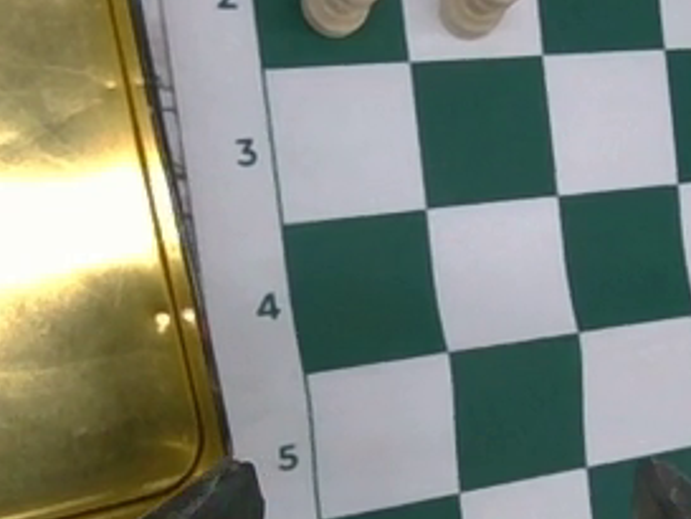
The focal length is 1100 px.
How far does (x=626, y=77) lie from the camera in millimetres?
296

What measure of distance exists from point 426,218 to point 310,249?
1.22 inches

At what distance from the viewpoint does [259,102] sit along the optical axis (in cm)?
27.2

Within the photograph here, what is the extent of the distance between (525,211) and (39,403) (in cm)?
12.8

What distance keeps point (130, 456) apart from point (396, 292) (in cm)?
7.5

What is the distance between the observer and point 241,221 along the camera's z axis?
0.886 ft

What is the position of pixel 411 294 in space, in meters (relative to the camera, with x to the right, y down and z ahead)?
(0.017, 0.009, 0.279)

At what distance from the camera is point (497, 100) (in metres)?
0.287

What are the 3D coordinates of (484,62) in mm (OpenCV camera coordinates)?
(37, -51, 287)

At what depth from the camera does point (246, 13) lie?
27.3cm

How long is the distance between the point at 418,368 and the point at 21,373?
93 millimetres

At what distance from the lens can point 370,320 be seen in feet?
0.906

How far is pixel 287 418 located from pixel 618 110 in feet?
0.399

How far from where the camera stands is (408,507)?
27.6 cm

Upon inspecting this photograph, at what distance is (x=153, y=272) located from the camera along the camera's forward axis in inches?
10.34

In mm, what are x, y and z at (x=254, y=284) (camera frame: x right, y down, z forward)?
(-21, 7, 270)

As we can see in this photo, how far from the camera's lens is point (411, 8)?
282 millimetres
